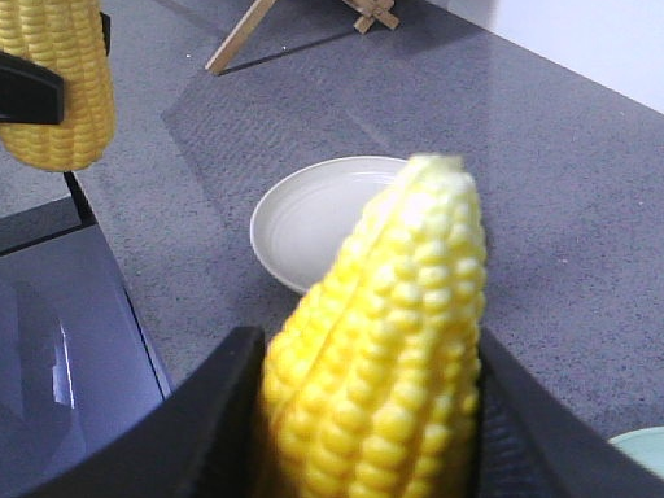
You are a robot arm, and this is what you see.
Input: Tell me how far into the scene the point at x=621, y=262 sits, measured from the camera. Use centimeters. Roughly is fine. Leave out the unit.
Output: 56
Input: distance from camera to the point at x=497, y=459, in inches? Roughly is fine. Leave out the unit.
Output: 4
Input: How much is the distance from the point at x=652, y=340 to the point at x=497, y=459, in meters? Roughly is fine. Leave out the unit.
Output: 0.46
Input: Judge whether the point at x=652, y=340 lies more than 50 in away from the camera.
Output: no
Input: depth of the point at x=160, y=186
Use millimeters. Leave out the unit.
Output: 690
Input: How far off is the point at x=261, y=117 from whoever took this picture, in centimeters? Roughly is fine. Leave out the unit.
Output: 79
